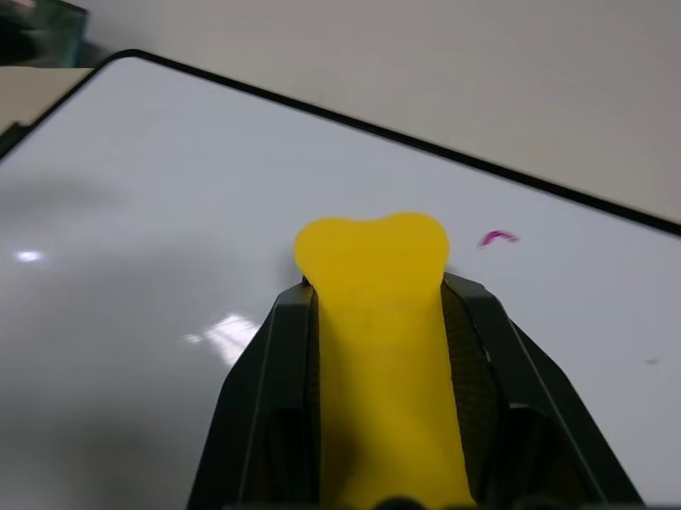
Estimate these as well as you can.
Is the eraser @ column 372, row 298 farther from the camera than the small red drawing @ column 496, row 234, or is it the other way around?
The small red drawing
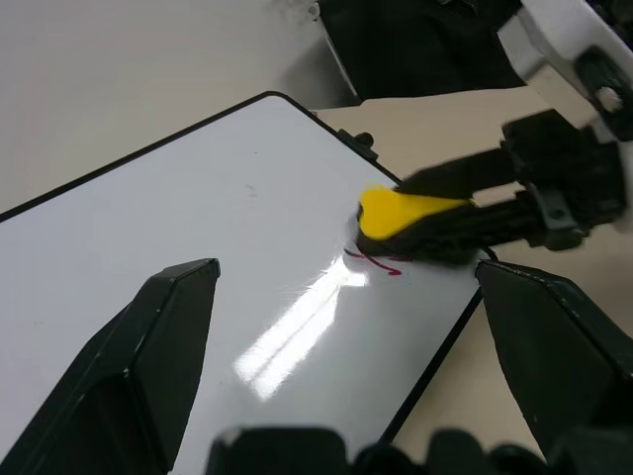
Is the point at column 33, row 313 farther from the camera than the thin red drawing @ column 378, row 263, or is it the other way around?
The thin red drawing @ column 378, row 263
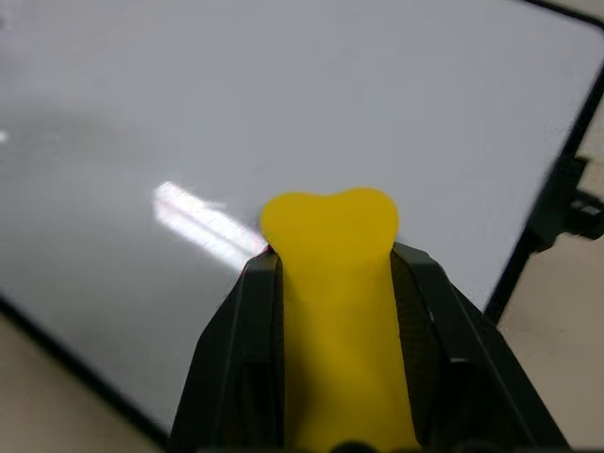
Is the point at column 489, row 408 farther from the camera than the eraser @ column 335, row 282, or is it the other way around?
The eraser @ column 335, row 282
